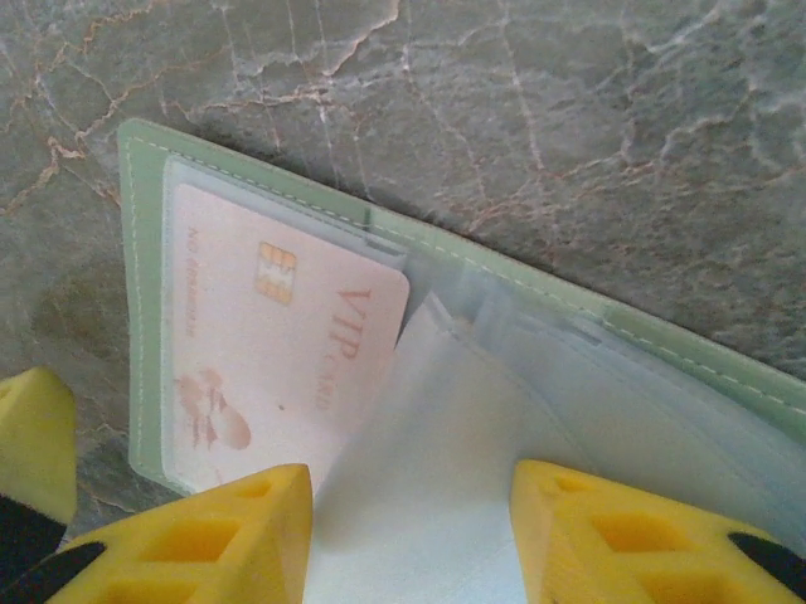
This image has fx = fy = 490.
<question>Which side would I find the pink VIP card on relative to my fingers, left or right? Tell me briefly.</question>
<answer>left</answer>
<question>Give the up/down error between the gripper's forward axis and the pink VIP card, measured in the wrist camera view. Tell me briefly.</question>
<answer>Approximately 2.4 centimetres up.</answer>
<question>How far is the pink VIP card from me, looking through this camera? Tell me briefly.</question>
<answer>Maybe 10.1 centimetres.</answer>
